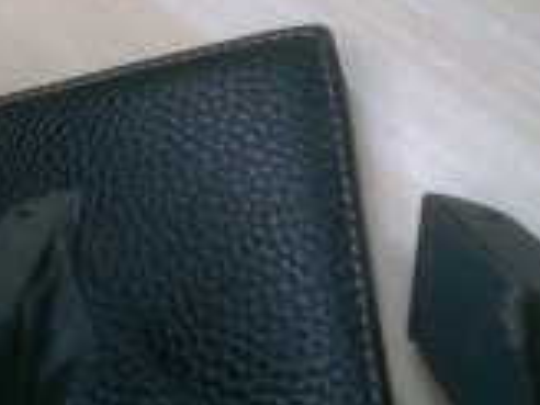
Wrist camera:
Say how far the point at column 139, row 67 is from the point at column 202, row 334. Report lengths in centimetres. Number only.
6
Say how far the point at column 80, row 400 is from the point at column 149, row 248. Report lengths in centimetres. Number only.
3
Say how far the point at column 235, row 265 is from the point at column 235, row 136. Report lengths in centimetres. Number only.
2
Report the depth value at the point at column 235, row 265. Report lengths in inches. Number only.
5
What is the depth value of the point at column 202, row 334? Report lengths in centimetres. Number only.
11
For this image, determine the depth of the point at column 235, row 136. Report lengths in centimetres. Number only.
13
